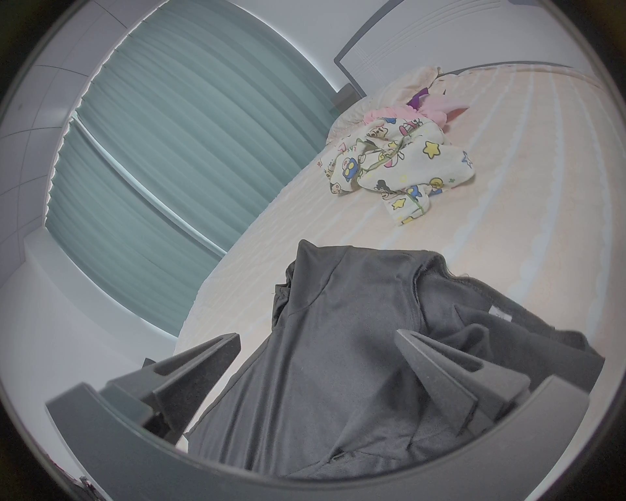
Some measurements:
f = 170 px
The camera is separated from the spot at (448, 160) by 157 mm.
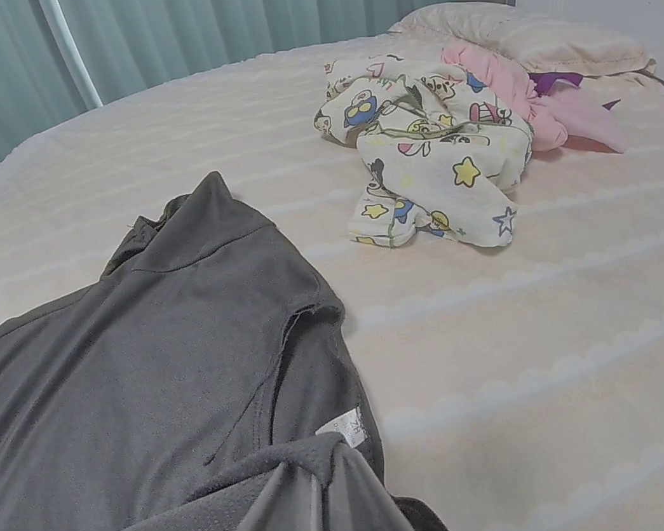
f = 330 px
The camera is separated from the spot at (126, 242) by 296 mm.
